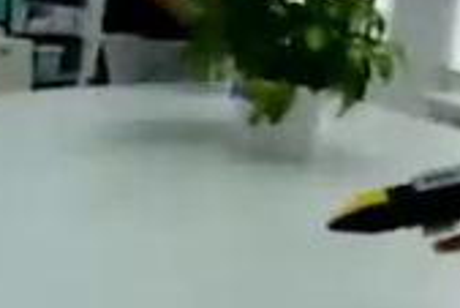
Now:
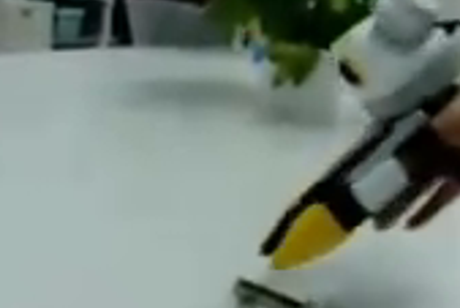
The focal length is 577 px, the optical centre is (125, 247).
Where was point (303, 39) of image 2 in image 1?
[280, 76]
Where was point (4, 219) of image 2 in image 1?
out of view
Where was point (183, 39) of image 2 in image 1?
[160, 78]
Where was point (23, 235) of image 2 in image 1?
out of view
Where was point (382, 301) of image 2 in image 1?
out of view
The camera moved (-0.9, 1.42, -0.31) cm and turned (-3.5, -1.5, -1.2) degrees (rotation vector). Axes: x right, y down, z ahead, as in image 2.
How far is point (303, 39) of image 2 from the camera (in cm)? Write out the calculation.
Match in image 1: (280, 76)
Lens distortion: too large to triangulate
Depth ~ 85.9 cm
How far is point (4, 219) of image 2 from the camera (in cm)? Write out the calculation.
Match in image 1: out of view, so can't triangulate
Depth ~ 47.5 cm
